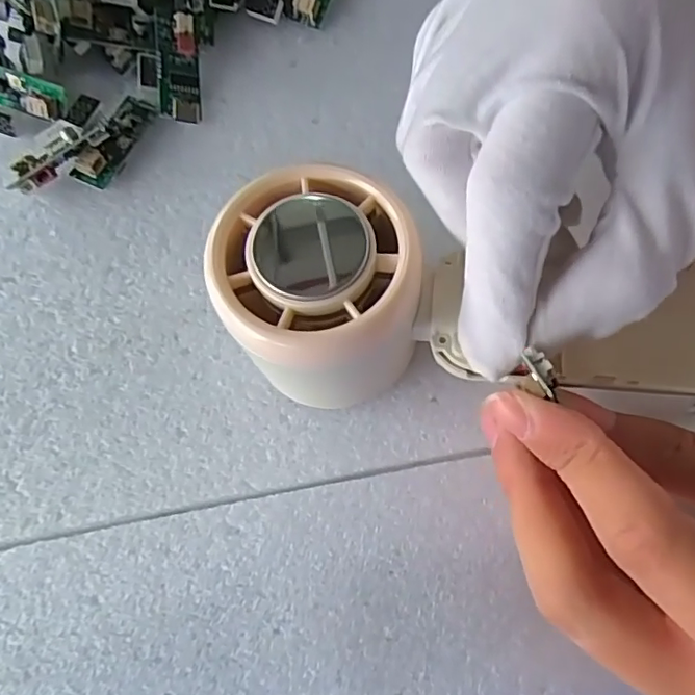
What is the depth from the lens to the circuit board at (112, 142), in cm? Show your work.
Opposite edges: (138, 99), (84, 184)
True span parallel to the image plane: about 3.6 cm
Span in the image = sqrt((138 - 84)^2 + (184 - 99)^2) = 101 px
Focal length: about 600 px
Distance from the camera = focal length * true span / span in the image = 600 * 3.6 / 101 = 21.4 cm
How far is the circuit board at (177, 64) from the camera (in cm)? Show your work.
Opposite edges: (173, 20), (179, 121)
True span parallel to the image plane: about 3.7 cm
Span in the image = sqrt((179 - 173)^2 + (121 - 20)^2) = 101 px
Distance from the camera = focal length * true span / span in the image = 600 * 3.7 / 101 = 22.0 cm
